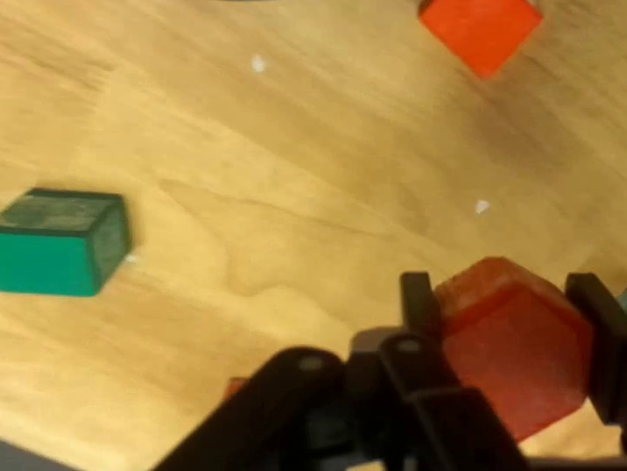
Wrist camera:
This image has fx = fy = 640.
Straight-line distance, the faceted red block at (521, 365) to the point at (184, 283): 18.9 cm.
Measured from the camera, the faceted red block at (521, 365) is 14.6 cm away.
The camera is separated from the point at (102, 237) by 26.5 cm.
